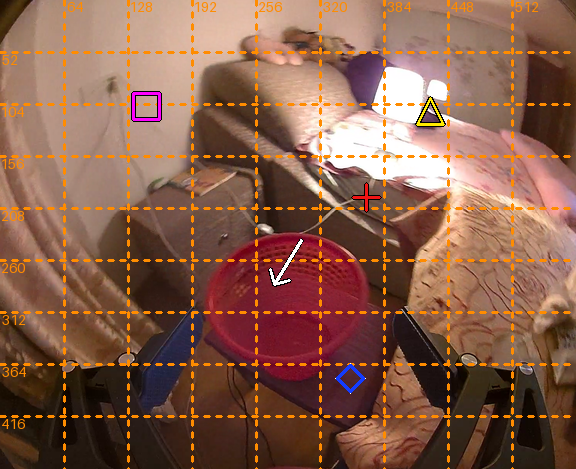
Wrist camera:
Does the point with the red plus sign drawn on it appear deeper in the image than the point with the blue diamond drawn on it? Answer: yep
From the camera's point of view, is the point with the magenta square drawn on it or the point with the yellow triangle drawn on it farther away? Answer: The point with the yellow triangle drawn on it.
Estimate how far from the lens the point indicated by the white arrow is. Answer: The point indicated by the white arrow sits about 16.0 inches away.
